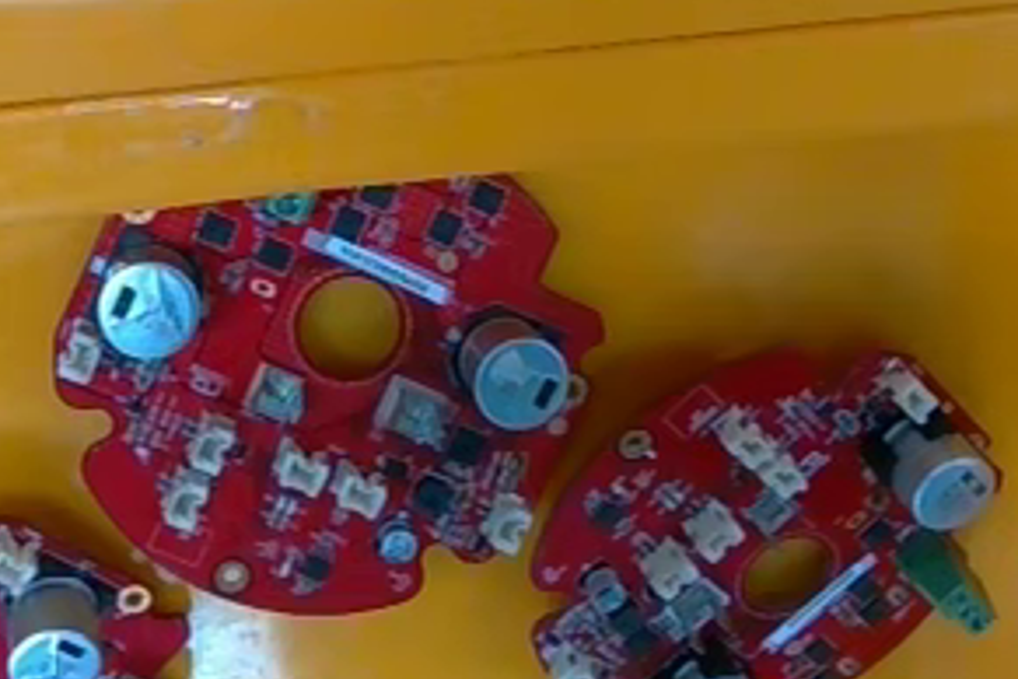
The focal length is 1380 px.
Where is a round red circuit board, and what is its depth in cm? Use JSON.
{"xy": [781, 526], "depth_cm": 25.9}
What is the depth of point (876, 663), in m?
0.282
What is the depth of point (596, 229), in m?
0.246
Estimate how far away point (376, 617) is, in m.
0.269
